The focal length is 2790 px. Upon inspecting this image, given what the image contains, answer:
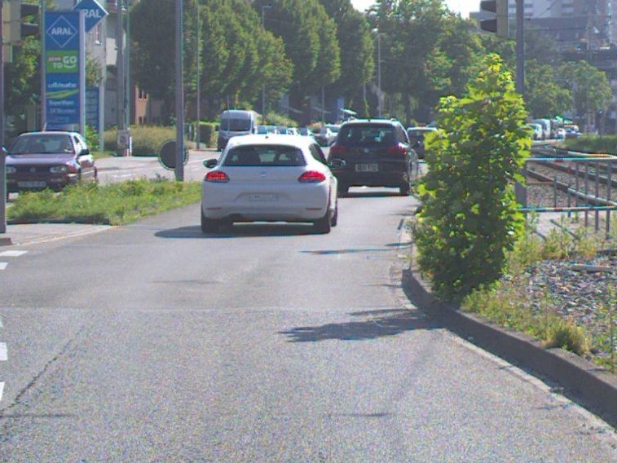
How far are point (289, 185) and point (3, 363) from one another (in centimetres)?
2003

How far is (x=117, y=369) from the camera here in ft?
57.1

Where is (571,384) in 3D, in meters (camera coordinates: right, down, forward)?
(1.54, 0.89, 16.36)

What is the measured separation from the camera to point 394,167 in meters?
59.2

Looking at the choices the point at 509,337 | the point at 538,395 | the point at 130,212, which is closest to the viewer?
the point at 538,395

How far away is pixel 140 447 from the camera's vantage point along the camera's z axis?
43.6 ft

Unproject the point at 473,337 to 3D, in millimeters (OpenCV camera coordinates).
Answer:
(1191, 759, 20224)

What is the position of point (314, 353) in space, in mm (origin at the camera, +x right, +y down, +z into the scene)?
(39, 800, 18515)

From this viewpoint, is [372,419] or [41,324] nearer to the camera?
[372,419]

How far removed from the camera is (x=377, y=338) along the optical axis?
19804 millimetres

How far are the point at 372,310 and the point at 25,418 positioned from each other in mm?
9101

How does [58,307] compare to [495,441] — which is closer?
[495,441]

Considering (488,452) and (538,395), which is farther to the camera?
(538,395)

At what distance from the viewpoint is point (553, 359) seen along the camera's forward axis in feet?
56.1

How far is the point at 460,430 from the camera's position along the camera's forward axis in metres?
14.3

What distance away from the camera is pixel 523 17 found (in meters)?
36.7

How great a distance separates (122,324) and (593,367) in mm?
6161

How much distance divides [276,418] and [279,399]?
0.93 metres

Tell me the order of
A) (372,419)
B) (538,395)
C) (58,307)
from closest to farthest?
(372,419) → (538,395) → (58,307)

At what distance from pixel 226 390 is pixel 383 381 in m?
1.00

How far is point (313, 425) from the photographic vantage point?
561 inches

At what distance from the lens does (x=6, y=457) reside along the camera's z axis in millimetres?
12888

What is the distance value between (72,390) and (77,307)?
7264 mm
